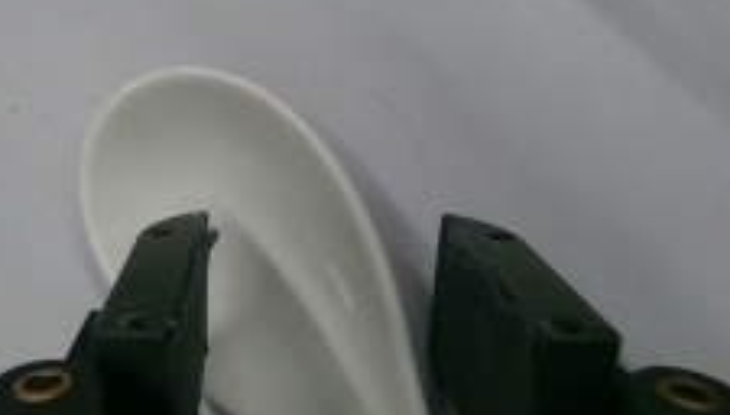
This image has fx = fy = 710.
Please verify whether the lens is less than 3.3 cm from the surface at (193, 371).
[a] No
[b] Yes
Answer: [a] No
I'm wondering how far the surface at (416, 196) is from the surface at (287, 254).
[a] 6 cm
[b] 3 cm
Answer: [b] 3 cm
How far does the surface at (154, 40) sit from the surface at (193, 371)?
[a] 17 cm
[b] 8 cm
Answer: [b] 8 cm
Is it the surface at (154, 40) or the surface at (287, 254) that's farther from the camera?
[a] the surface at (154, 40)
[b] the surface at (287, 254)
Answer: [a] the surface at (154, 40)
Report the depth value at the surface at (686, 342).
[a] 11 cm
[b] 5 cm
Answer: [a] 11 cm
